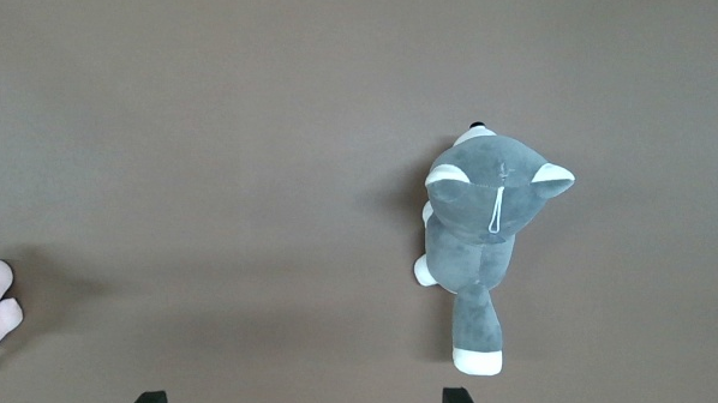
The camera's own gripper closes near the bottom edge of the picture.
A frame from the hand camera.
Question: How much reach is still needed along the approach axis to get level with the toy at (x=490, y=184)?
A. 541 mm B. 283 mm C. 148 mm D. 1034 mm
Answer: B

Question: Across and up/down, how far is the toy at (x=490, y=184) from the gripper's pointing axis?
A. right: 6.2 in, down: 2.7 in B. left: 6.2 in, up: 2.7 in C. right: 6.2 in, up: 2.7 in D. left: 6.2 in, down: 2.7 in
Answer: C

